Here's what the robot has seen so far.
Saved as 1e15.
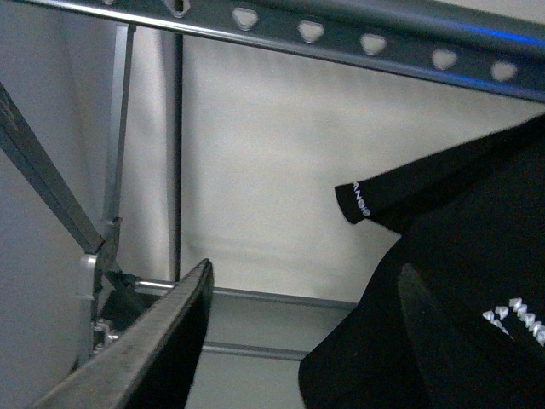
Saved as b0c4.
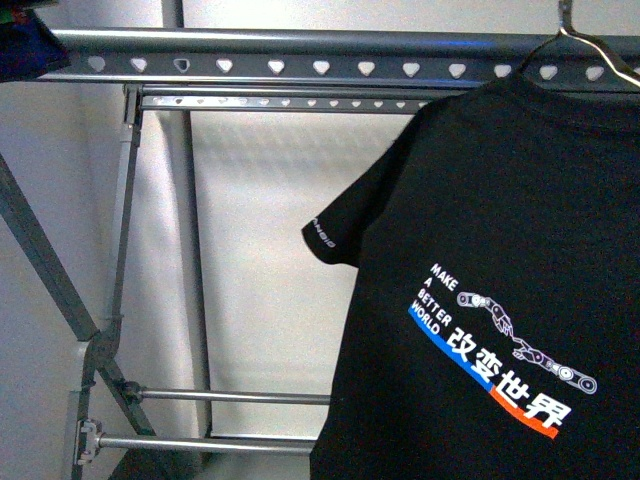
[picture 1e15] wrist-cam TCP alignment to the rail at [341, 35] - 44 mm right, 53 mm up
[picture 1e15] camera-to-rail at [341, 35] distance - 265 mm
